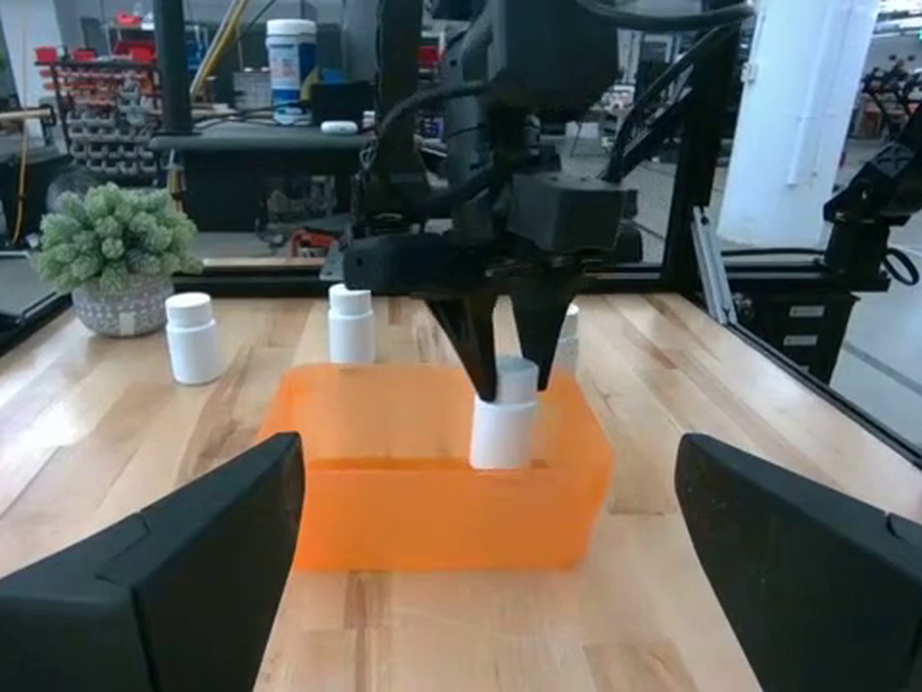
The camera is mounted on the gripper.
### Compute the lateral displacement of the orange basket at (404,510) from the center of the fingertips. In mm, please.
28 mm left.

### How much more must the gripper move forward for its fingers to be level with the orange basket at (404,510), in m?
0.184 m.

